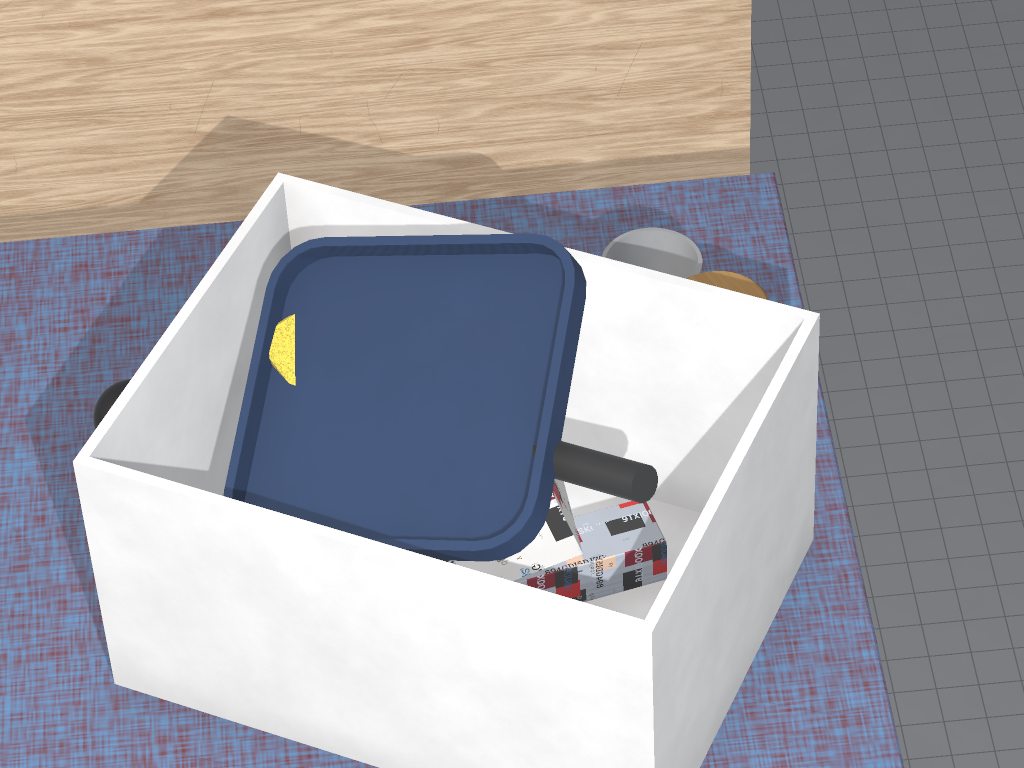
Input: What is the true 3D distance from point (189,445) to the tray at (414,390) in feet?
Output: 0.6
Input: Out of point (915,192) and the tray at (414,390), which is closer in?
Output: tray at (414,390)
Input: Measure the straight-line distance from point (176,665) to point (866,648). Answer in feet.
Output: 1.5
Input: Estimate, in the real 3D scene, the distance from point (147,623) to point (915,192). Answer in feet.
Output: 6.3
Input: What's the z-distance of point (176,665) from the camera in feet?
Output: 7.7
